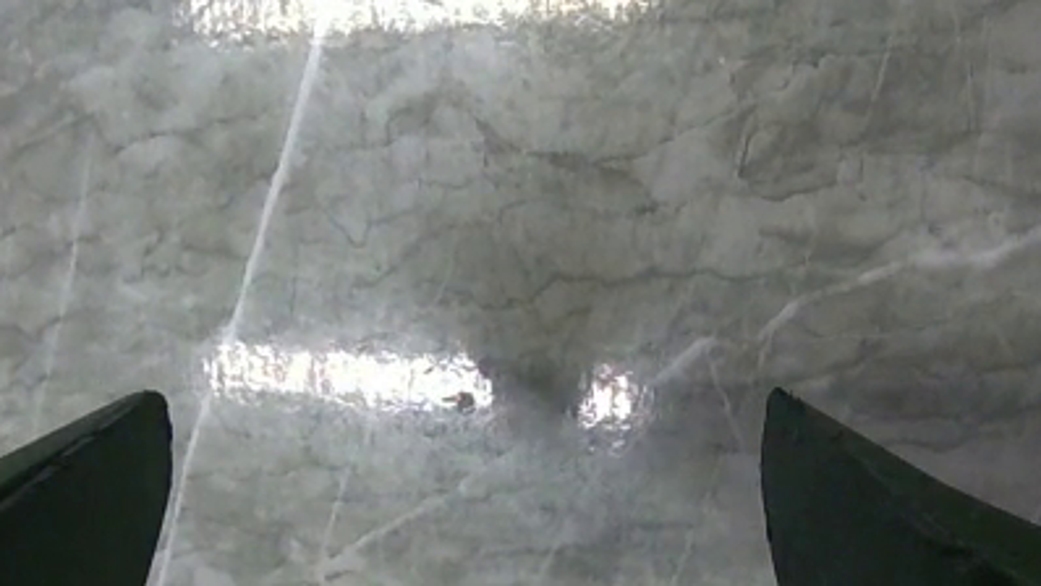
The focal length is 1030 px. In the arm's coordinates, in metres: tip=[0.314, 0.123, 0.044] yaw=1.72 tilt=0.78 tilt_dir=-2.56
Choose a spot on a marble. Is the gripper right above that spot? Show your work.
Marble: pixel (456, 77)
Where the gripper would land: (541, 366)
Error right in the picture ~ -0.015 m
Error up in the picture ~ 0.050 m
Picture right, in the arm's axes = (cos(yaw), sin(yaw)) = (cos(1.72), sin(1.72)) = (-0.149, 0.989)
Picture up, in the arm's axes = (-sin(yaw), cos(yaw)) = (-0.989, -0.149)
Move = error right * picture right + error up * picture up = -0.015 * (-0.149, 0.989) + 0.050 * (-0.989, -0.149) = (-0.047, -0.022) m
Goal = tip + move = (0.314, 0.123) + (-0.047, -0.022) = (0.267, 0.101) m
Length of the move = sqrt((-0.047)**2 + (-0.022)**2) = 0.052 m
Lined up (within 0.02 m)? 0.052 >= 0.02, so no
